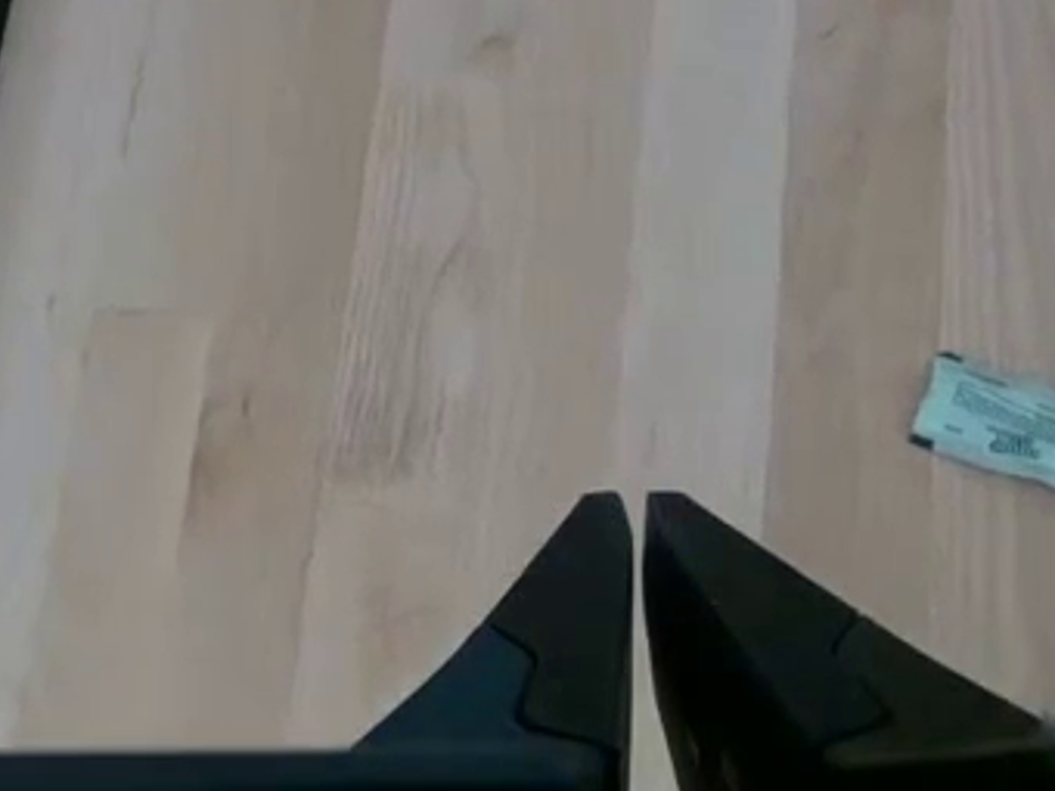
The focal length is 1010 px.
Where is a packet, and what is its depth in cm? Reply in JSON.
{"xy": [1031, 429], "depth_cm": 28.3}
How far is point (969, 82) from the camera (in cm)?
31.0
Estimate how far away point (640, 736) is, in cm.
29.0
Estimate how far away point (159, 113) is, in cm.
36.7
